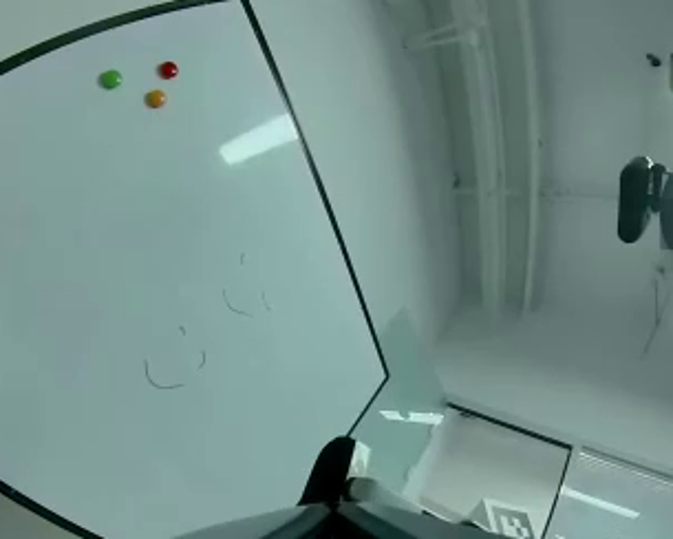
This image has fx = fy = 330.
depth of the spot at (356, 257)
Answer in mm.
Looks like 1636 mm.

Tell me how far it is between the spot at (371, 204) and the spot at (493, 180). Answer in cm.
I'd say 103.9 cm.

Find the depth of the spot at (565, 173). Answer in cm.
Depth: 212.2 cm.

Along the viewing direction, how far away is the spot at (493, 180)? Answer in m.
Maybe 2.188 m.

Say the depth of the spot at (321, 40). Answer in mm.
The camera is 1265 mm from the spot at (321, 40).

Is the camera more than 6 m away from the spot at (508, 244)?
No.

